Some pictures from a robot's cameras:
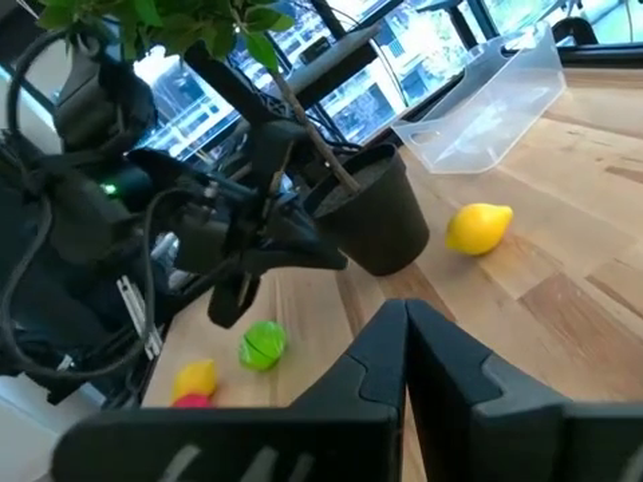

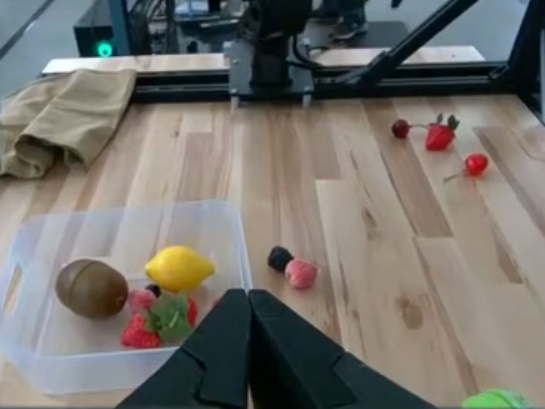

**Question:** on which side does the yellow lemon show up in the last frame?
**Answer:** left

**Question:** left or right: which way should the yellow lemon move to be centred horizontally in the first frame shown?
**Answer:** left

